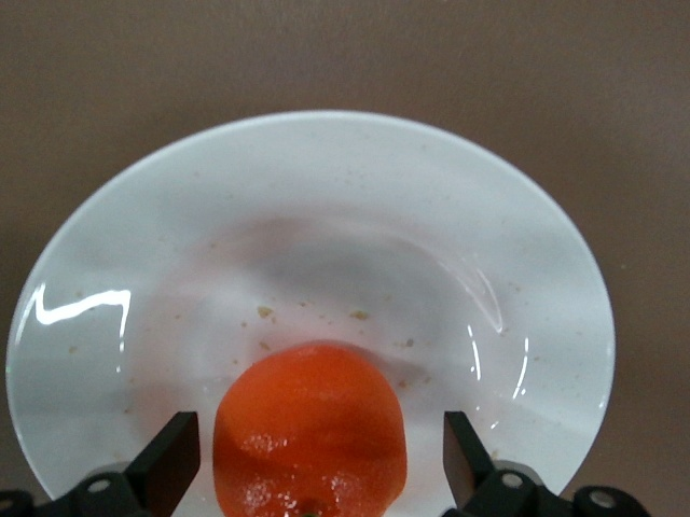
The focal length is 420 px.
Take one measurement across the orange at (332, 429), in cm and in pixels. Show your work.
Real size ≈ 6.5 cm
Edges: (215, 429), (403, 429)
Size in pixels = 403 − 215 = 188 px
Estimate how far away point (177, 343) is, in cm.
16.7
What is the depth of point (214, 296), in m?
0.16
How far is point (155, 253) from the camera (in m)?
0.14
